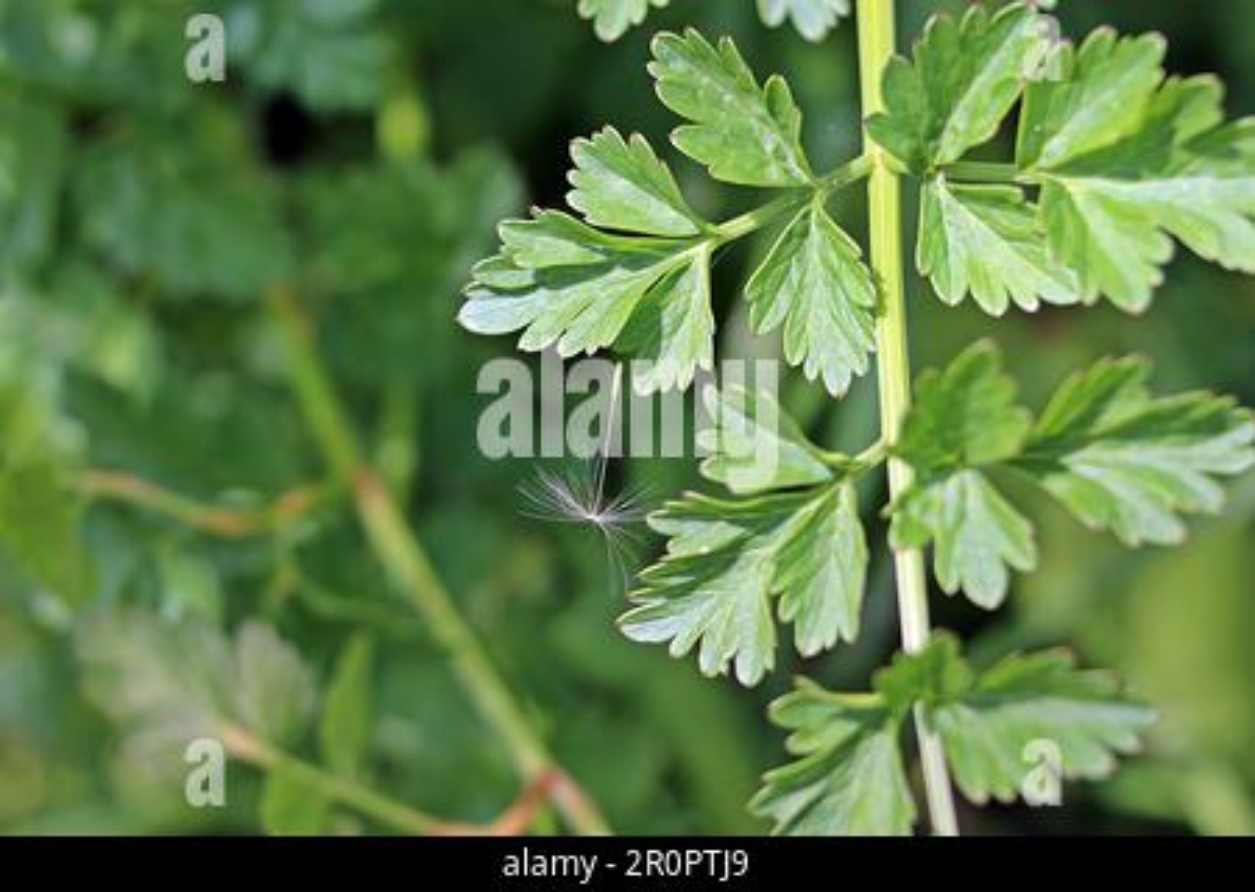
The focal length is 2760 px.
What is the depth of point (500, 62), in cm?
28.5
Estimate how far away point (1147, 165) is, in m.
0.180
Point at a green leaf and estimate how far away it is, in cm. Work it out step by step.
Position in the image: (1022, 717)
Endpoints: (896, 695), (1136, 740)
Size in pixels = √((1136 - 896)² + (740 - 695)²) = 244 px
Real size ≈ 1.6 cm
Depth = focal length · real size / size in pixels = 2760 · 1.6 / 244 = 18.1 cm
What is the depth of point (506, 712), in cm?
24.7
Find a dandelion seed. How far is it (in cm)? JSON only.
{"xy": [592, 500], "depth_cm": 20.3}
